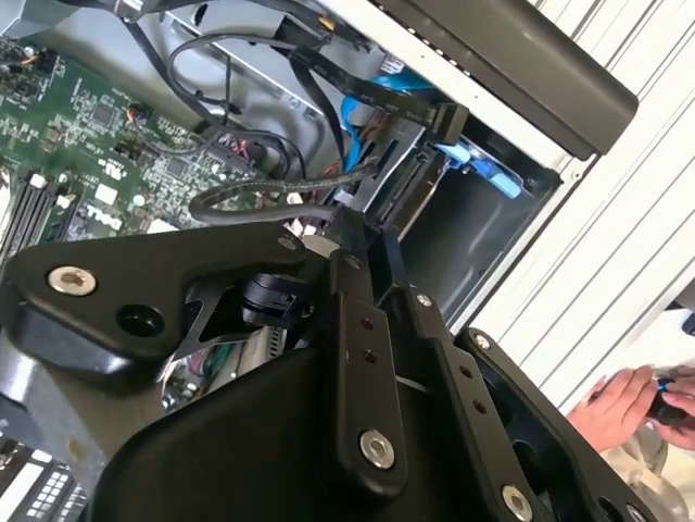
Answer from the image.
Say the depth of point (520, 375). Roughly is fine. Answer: about 4 inches
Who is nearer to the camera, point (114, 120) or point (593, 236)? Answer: point (114, 120)
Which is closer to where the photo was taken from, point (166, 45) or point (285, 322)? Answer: point (285, 322)
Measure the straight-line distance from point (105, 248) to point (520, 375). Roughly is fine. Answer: about 4 inches
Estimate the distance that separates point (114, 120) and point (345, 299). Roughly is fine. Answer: about 11 inches
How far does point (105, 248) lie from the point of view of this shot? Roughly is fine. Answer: about 3 inches
